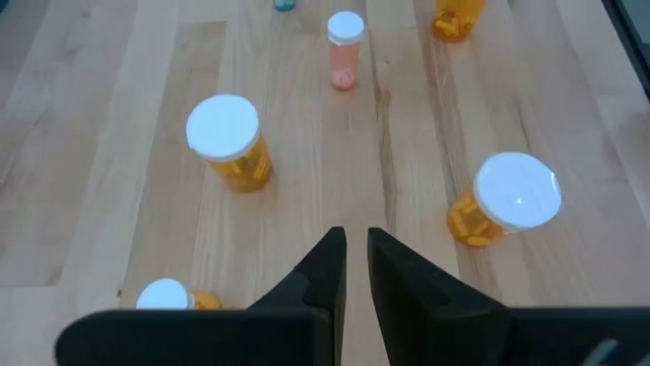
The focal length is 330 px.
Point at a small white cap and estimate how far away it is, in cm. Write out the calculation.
Position in the image: (221, 127)
Edges: (186, 128), (259, 128)
Size in the image = 259 − 186 = 73 px
True size ≈ 4.5 cm
Depth = focal length × true size / size in the image = 330 × 4.5 / 73 = 20.3 cm
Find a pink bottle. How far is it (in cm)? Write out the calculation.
Position in the image: (346, 25)
Edges: (330, 50), (359, 50)
Size in the image = 359 − 330 = 29 px
True size ≈ 2.1 cm
Depth = focal length × true size / size in the image = 330 × 2.1 / 29 = 23.9 cm
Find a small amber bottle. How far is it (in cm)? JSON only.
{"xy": [166, 295], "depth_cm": 16.6}
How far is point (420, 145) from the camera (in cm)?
26.5
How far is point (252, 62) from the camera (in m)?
0.303
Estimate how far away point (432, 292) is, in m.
0.064
